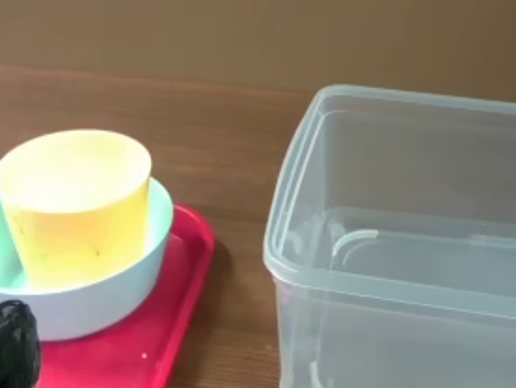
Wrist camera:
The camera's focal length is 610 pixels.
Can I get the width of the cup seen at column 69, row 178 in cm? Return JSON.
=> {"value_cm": 7.2}
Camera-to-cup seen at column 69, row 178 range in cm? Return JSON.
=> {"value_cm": 32.0}
